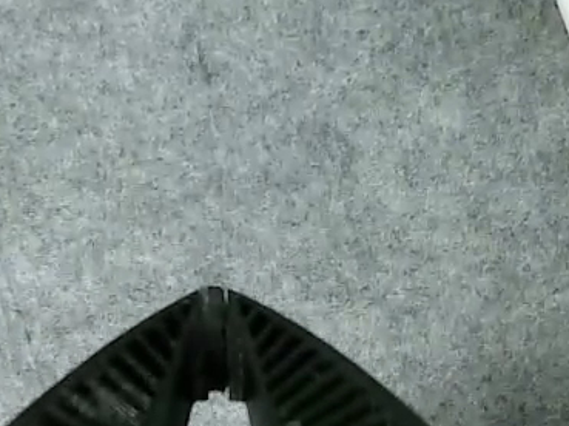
Let me know whether the surface at (253, 170) is farther from the camera than 40 cm. Reply YES or NO.
NO.
Need depth of the surface at (23, 289) from the camera.
23.9 cm.
Which one's nearer, the surface at (324, 314) or the surface at (332, 392)?
The surface at (332, 392).
